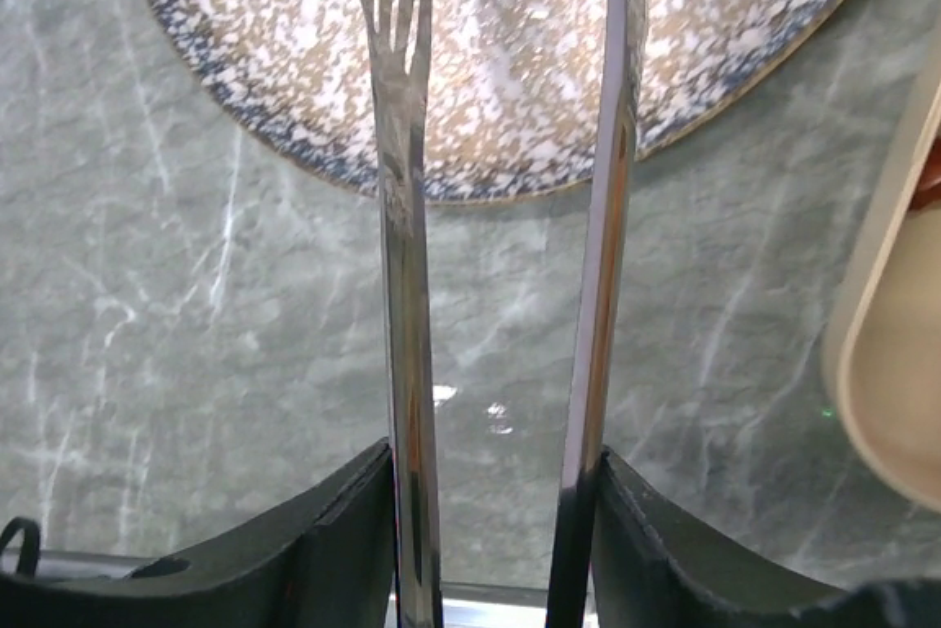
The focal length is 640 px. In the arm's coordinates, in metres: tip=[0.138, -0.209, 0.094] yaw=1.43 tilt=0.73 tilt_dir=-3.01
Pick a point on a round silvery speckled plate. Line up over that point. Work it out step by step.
Round silvery speckled plate: at (278, 48)
Spot straight below the gripper: (563, 385)
Gap right in the image ≈ -0.106 m
Gap up in the image ≈ 0.119 m
Image right, in the arm's axes = (cos(yaw), sin(yaw)) = (cos(1.43), sin(1.43)) = (0.140, 0.990)
Image up, in the arm's axes = (-sin(yaw), cos(yaw)) = (-0.990, 0.140)
Move = gap right × image right + gap up × image up = -0.106 × (0.140, 0.990) + 0.119 × (-0.990, 0.140) = (-0.133, -0.088) m
Goal = tip + move = (0.138, -0.209) + (-0.133, -0.088) = (0.005, -0.297) m
Length of the move = √((-0.133)² + (-0.088)²) = 0.159 m
Lined up already (within 0.02 m)? 0.159 ≥ 0.02, so no
